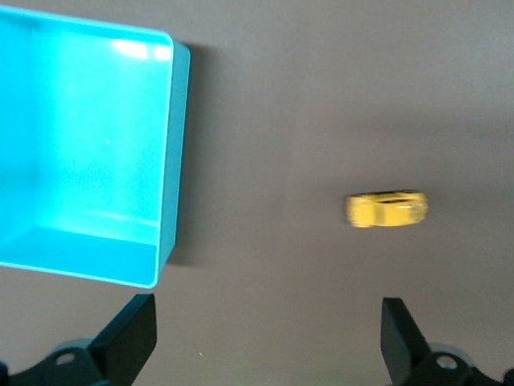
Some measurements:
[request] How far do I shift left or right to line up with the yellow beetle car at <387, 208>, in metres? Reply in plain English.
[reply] Measured sideways from the fingers, the position of the yellow beetle car at <387, 208> is 0.142 metres to the right.
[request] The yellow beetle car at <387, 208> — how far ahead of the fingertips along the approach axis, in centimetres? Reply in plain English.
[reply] Projected onto the approach axis, the distance from the fingertips to the yellow beetle car at <387, 208> comes to 37.2 centimetres.
